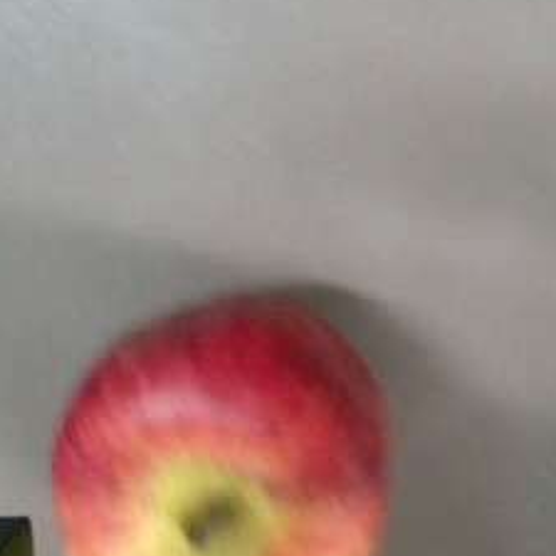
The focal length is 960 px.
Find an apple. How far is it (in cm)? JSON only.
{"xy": [223, 441], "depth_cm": 17.9}
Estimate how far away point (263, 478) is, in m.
0.18
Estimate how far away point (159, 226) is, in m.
0.24
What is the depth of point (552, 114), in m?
0.23
